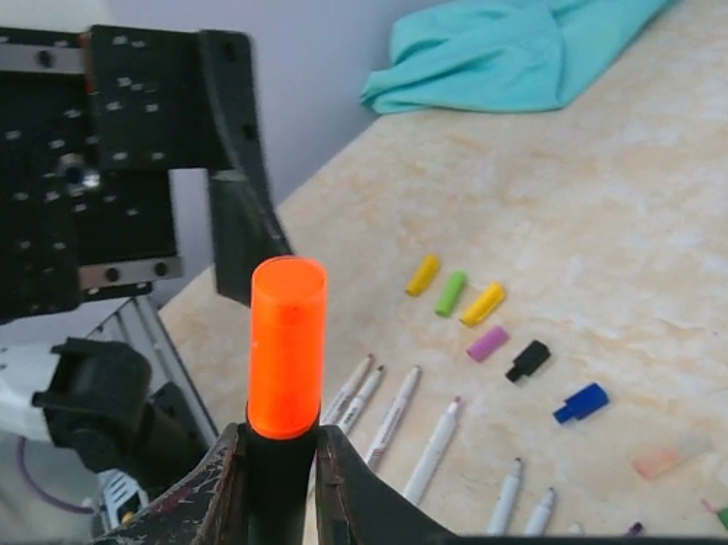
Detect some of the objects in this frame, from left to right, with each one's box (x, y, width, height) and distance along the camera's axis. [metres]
white marker: [321, 354, 54, 70]; 0.471 m
white marker: [337, 364, 48, 70]; 0.457 m
teal cloth: [362, 0, 316, 114]; 0.608 m
white marker: [365, 366, 57, 106]; 0.432 m
white marker: [403, 396, 58, 110]; 0.403 m
yellow marker cap: [406, 254, 35, 42]; 0.501 m
green marker: [435, 271, 32, 47]; 0.470 m
yellow marker cap: [460, 283, 45, 43]; 0.447 m
purple marker cap: [467, 326, 42, 37]; 0.426 m
white marker: [486, 459, 36, 76]; 0.349 m
black marker cap: [506, 341, 45, 41]; 0.397 m
blue marker cap: [553, 383, 57, 41]; 0.360 m

